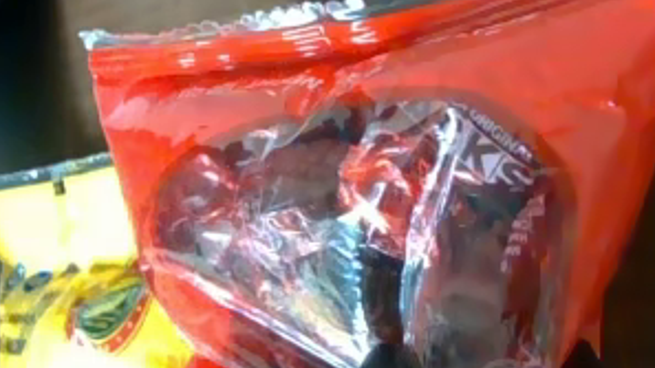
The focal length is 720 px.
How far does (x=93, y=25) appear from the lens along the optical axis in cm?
22.5

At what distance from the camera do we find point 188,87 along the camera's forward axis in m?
0.107

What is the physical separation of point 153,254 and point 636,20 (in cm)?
7.3

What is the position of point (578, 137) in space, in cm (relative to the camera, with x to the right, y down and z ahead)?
(2.8, -0.5, 7.6)

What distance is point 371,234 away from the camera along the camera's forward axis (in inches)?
3.43

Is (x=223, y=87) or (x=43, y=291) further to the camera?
(x=43, y=291)

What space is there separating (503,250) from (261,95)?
4.1 cm

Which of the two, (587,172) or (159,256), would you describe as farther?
(159,256)

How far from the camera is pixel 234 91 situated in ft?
0.338

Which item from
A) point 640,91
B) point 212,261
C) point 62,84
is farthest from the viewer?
point 62,84

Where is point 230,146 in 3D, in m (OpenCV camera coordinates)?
(-0.013, -0.005, 0.102)

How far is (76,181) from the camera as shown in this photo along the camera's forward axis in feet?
0.535

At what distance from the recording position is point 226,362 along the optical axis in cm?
10.5

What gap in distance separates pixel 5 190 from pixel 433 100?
0.127 m

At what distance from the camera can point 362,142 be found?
8.9cm

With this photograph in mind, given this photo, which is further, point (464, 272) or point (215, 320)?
point (215, 320)

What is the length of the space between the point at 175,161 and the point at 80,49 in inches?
5.62

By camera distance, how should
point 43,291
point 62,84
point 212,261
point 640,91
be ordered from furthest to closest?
point 62,84 → point 43,291 → point 212,261 → point 640,91

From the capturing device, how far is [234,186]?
10.1 cm

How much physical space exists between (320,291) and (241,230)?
0.015 m

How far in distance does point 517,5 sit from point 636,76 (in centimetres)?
1.6

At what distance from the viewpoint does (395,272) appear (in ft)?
0.278

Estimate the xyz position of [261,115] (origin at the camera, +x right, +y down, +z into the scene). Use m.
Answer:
(-0.009, -0.009, 0.100)
